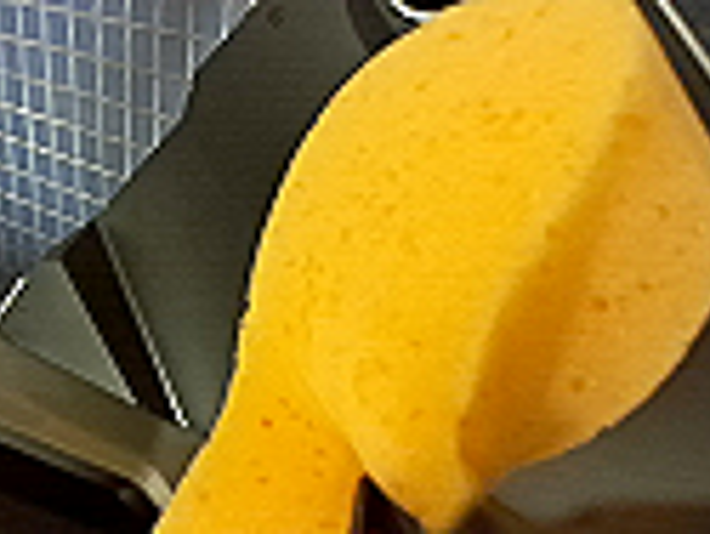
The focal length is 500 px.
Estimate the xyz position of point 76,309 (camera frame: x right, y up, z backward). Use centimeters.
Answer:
(-23.7, -3.6, -40.9)

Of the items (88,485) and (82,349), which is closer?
(88,485)

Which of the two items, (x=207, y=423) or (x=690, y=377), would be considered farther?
(x=207, y=423)

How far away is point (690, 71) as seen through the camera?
0.19 m

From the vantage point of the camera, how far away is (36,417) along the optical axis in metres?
0.21

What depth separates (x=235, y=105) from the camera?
0.29 m

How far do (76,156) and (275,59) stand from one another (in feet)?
2.02

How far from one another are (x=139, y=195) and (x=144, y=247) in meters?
0.04

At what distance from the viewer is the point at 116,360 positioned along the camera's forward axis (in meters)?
0.40

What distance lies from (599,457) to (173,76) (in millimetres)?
624

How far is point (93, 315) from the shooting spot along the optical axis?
0.41m

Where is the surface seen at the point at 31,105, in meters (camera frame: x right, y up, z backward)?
(-0.511, 0.256, -0.754)

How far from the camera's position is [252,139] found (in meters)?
0.29

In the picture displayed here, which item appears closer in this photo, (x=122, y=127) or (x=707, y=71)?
(x=707, y=71)

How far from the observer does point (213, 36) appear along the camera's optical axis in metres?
0.59

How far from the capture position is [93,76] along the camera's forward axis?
2.245ft

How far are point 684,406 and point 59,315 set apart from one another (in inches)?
17.71

